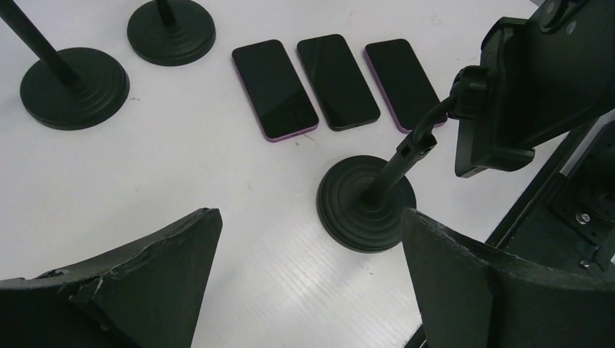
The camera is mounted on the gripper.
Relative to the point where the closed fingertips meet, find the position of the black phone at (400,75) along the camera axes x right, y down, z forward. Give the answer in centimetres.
(12.4, -15.8, 28.3)
